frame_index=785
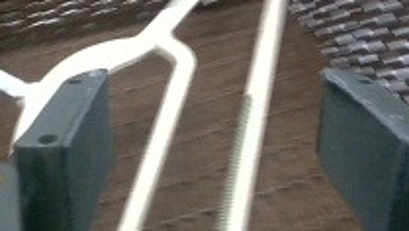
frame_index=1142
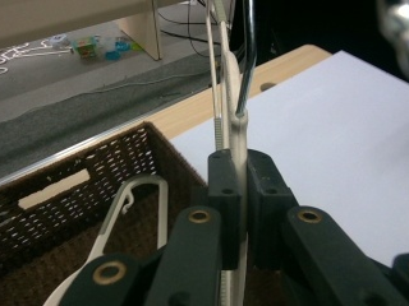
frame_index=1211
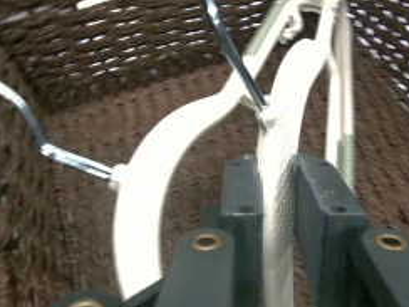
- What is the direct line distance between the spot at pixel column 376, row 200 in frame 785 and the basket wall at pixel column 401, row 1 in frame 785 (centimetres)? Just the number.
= 18.3
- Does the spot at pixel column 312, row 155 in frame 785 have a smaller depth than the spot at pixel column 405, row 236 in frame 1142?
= Yes.
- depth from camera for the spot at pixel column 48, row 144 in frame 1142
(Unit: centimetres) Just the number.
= 143.2
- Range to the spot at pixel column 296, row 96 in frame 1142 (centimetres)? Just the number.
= 58.1
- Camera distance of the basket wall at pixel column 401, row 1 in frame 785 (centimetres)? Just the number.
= 23.0
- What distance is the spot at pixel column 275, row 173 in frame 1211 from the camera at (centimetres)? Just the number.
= 10.3
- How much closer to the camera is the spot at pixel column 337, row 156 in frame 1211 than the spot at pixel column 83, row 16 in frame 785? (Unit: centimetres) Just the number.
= 10.2
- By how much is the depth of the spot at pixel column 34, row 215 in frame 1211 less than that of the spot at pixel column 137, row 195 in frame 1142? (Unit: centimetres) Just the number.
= 21.4
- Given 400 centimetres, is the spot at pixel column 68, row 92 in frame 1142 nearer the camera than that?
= Yes.
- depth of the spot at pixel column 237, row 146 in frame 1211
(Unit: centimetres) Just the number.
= 25.3
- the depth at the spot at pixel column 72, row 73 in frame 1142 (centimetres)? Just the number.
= 184.1
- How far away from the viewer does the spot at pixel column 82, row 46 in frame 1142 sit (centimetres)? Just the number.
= 191.5
